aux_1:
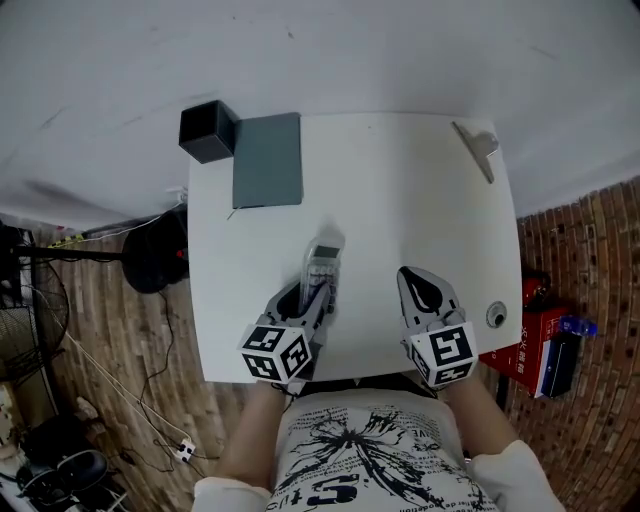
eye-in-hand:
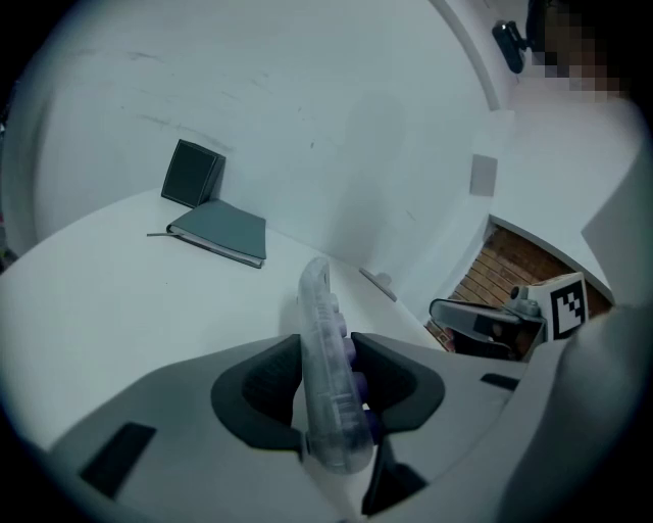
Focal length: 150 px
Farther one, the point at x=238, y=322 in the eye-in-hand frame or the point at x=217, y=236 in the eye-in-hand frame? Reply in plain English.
The point at x=217, y=236 in the eye-in-hand frame is further away.
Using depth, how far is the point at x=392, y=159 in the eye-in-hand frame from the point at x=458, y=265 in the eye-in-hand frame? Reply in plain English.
They're about 72.9cm apart.
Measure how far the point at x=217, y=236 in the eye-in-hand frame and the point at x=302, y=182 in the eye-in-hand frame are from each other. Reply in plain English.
It's about 28.0cm.
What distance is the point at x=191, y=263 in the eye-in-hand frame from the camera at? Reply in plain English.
16.3cm or so.
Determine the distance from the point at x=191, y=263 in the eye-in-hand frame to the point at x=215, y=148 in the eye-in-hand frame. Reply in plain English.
About 31.5cm.
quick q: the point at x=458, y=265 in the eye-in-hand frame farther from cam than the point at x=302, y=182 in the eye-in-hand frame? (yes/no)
yes
